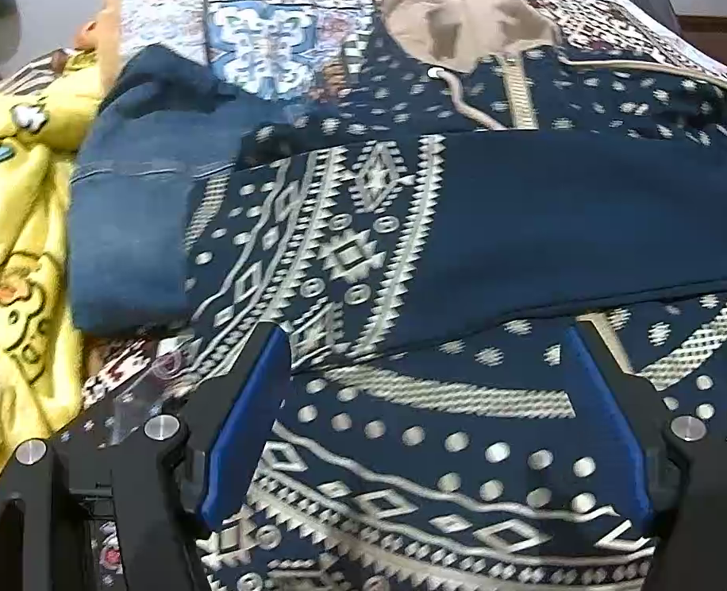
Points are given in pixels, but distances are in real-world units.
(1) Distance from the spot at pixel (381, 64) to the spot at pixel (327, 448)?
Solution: 331 millimetres
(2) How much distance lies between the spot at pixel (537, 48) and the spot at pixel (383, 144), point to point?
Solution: 140 millimetres
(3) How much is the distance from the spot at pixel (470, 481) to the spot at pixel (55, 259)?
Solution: 330 millimetres
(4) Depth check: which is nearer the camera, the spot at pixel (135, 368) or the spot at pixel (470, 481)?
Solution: the spot at pixel (470, 481)
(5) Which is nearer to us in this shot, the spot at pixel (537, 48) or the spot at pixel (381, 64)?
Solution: the spot at pixel (537, 48)
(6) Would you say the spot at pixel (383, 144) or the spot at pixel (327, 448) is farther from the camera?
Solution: the spot at pixel (383, 144)
